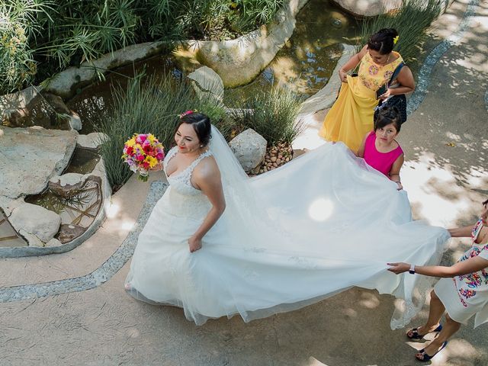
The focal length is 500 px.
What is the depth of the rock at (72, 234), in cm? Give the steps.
Opposite edges: (57, 233), (83, 233)
True size ~ 22.3 cm
Size in pixels = 83 - 57 = 26 px
Depth = focal length * true size / size in pixels = 500 * 22.3 / 26 = 428.8 cm
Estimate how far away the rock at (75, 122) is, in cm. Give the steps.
Opposite edges: (75, 112), (75, 130)
True size ~ 20.4 cm
Size in pixels = 130 - 112 = 18 px
Depth = focal length * true size / size in pixels = 500 * 20.4 / 18 = 566.7 cm
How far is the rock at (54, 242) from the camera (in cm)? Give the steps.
Opposite edges: (44, 244), (62, 243)
True size ~ 14.7 cm
Size in pixels = sqrt((62 - 44)**2 + (244 - 243)**2) = 18 px
Depth = focal length * true size / size in pixels = 500 * 14.7 / 18 = 408.3 cm
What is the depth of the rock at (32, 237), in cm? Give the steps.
Opposite edges: (19, 230), (40, 247)
True size ~ 22.3 cm
Size in pixels = sqrt((40 - 19)**2 + (247 - 230)**2) = 27 px
Depth = focal length * true size / size in pixels = 500 * 22.3 / 27 = 413.0 cm
